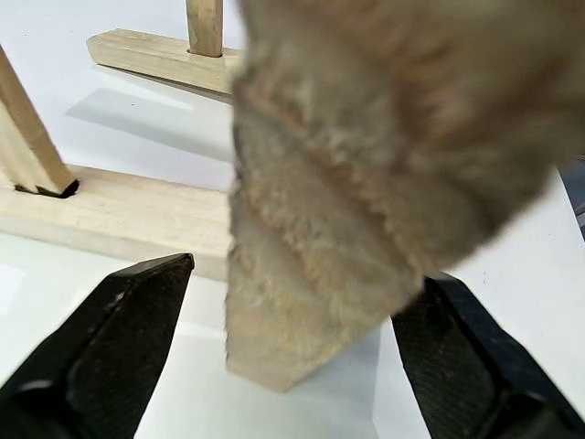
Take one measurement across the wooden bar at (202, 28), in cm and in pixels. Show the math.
Real span ≈ 2.8 cm
Endpoints: (188, 28), (222, 28)
Span in the image = 222 - 188 = 34 px
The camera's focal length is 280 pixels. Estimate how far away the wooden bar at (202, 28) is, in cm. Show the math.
Distance from the camera = focal length · real span / span in the image = 280 · 2.8 / 34 = 23.1 cm
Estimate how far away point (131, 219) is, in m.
0.133
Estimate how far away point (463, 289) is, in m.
0.068
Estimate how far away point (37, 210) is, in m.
0.132
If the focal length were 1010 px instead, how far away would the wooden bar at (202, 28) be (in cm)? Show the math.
Distance from the camera = focal length · real span / span in the image = 1010 · 2.8 / 34 = 83.2 cm
